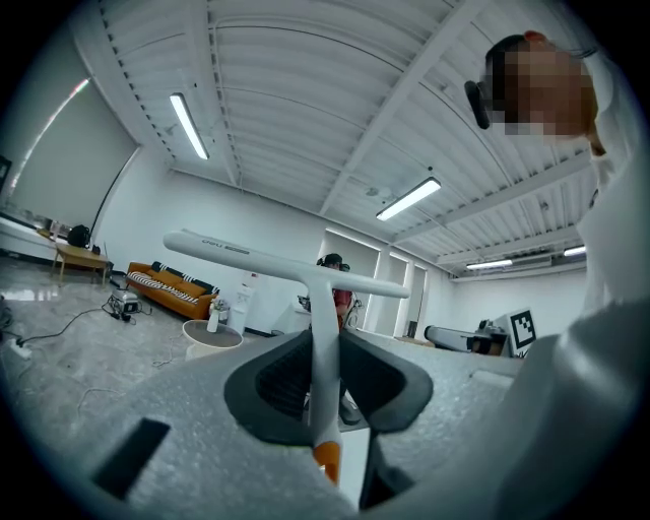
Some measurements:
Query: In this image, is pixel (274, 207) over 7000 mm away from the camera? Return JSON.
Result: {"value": false}
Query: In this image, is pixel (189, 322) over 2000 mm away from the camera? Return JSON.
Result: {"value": false}
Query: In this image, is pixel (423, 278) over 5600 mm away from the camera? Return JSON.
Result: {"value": false}
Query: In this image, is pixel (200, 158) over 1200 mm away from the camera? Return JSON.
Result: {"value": true}
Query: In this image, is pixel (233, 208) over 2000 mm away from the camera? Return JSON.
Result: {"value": true}
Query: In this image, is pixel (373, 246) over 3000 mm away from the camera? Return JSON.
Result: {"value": true}
